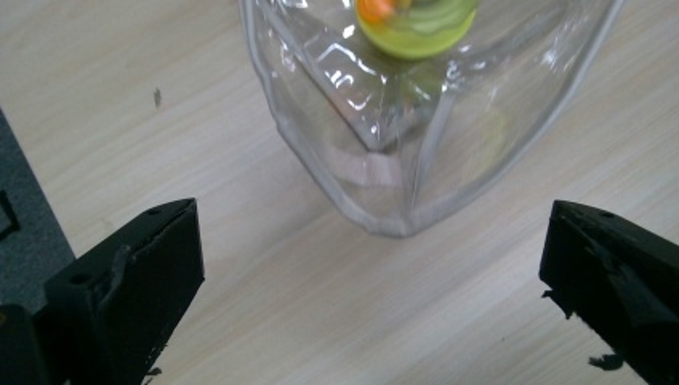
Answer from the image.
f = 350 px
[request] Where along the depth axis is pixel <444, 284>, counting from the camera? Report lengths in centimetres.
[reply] approx. 25.4 centimeters
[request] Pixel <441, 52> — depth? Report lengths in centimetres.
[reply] approx. 28.4 centimeters
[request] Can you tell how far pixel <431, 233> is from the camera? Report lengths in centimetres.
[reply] approx. 26.0 centimeters
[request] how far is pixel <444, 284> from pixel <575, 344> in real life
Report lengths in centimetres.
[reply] approx. 10.0 centimeters
